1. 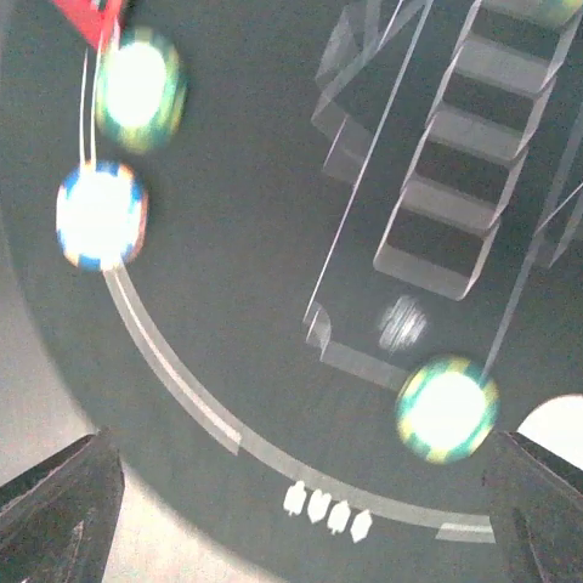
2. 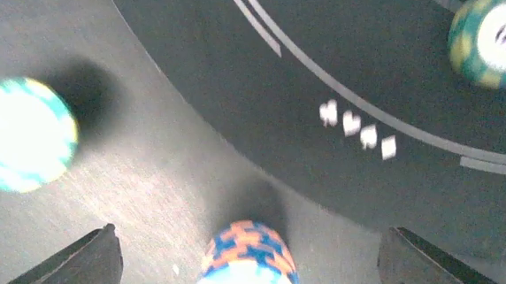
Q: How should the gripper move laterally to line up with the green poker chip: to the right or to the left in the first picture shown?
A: Left.
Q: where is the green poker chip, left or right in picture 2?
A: Left.
